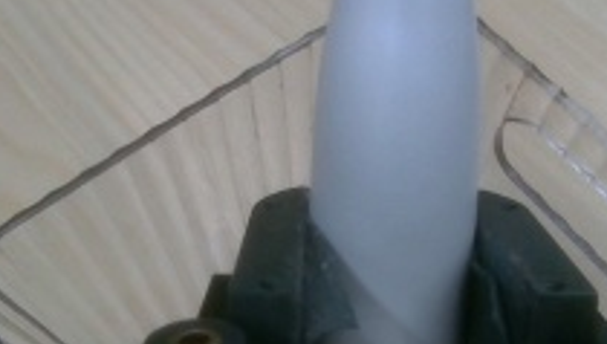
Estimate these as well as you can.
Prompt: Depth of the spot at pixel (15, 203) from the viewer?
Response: 22.0 cm

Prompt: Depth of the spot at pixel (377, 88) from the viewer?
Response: 8.3 cm

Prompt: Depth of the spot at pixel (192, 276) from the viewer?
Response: 20.6 cm

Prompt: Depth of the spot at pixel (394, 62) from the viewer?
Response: 8.2 cm

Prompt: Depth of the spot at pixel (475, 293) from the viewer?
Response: 8.9 cm

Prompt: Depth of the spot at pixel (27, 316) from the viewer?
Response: 19.8 cm

